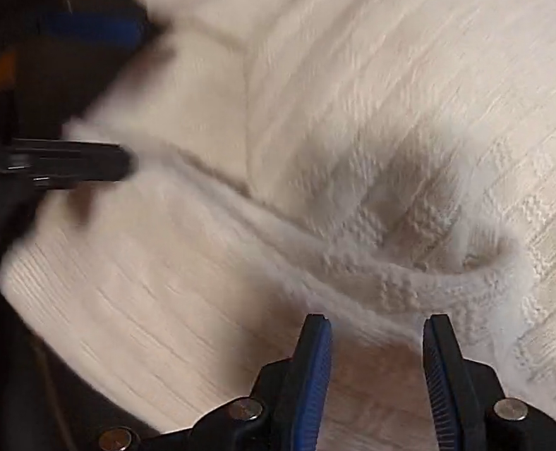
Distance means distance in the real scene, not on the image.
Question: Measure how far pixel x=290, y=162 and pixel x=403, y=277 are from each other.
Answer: I'd say 81 mm.

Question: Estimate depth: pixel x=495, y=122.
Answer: It's about 186 mm away.

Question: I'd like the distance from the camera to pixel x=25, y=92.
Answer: Estimated at 347 mm.

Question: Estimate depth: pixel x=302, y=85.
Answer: The depth is 221 mm.

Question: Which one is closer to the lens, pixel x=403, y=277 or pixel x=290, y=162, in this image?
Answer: Pixel x=403, y=277 is closest.

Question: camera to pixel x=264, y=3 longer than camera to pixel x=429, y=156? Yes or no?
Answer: yes

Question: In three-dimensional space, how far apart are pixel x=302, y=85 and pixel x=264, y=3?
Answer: Estimated: 101 mm.

